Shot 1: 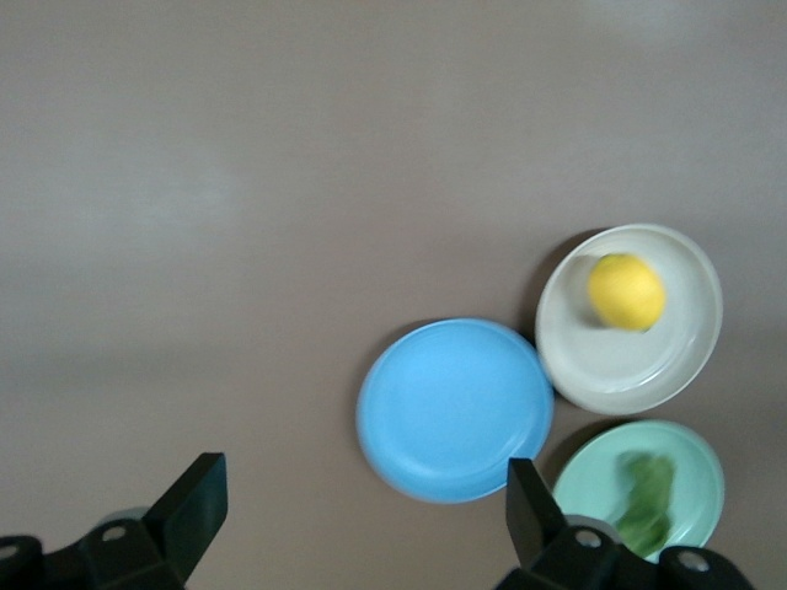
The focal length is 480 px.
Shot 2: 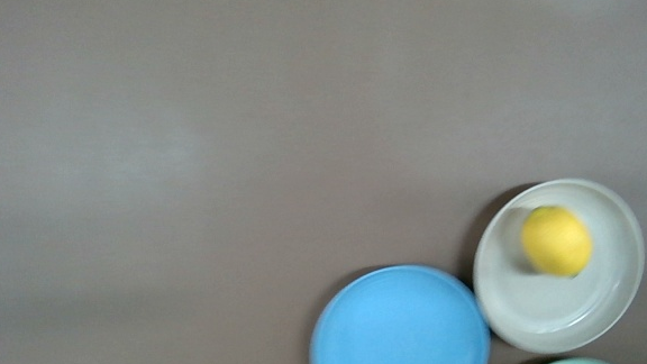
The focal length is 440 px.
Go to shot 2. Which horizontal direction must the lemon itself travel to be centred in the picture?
left
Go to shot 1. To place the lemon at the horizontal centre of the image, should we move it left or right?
left
